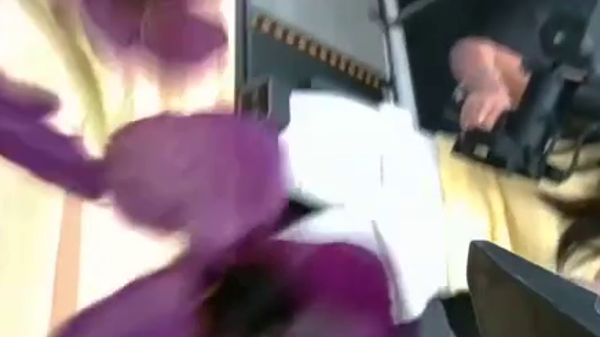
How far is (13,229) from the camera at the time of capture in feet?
0.97

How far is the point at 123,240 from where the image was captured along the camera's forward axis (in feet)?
1.11

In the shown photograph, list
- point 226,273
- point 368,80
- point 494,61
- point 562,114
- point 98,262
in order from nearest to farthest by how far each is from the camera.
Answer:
point 226,273 → point 98,262 → point 562,114 → point 494,61 → point 368,80

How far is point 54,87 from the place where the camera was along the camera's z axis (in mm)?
339

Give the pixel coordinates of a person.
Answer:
(540, 182)

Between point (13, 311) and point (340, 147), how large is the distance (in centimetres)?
51.8

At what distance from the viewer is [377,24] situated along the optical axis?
2229mm

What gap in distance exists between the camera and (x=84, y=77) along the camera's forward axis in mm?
356

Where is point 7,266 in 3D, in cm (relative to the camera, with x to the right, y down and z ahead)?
(-18.0, 6.1, 28.7)

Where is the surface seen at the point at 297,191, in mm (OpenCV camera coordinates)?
(-2, 39, 732)

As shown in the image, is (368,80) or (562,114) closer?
(562,114)

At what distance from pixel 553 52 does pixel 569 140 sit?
0.12 metres

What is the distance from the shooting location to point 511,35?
1.88 m

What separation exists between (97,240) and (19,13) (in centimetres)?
17.2

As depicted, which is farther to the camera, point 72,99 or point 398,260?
point 398,260

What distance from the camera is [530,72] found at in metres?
0.58

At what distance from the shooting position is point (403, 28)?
2292 millimetres

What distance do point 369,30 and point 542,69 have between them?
1.68 m
